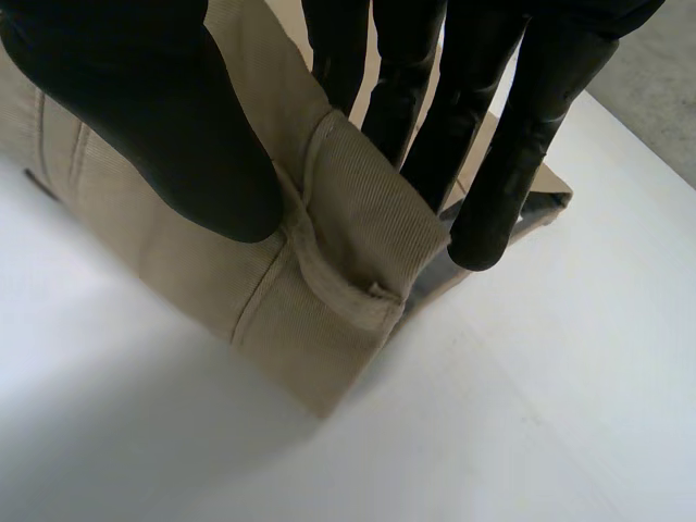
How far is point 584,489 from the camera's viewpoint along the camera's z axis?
0.191 metres

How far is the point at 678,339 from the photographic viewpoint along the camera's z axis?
0.302 m

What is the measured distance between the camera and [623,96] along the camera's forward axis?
1.941ft

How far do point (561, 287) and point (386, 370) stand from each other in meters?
0.153

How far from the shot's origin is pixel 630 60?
22.59 inches

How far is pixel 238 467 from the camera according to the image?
14.1 centimetres

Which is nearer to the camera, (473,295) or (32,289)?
(32,289)

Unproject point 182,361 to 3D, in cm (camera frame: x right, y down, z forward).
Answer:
(-5.8, 3.7, 15.3)

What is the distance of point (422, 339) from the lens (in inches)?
7.93

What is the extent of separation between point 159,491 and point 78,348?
5.4 centimetres

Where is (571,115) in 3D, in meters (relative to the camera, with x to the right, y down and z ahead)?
(0.271, -0.169, 0.507)

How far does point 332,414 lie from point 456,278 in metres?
0.110

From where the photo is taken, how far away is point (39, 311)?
144mm

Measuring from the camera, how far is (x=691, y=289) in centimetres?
36.7

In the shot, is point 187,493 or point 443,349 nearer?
point 187,493

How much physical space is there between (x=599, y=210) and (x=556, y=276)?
0.141 meters

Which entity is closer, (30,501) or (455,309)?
(30,501)
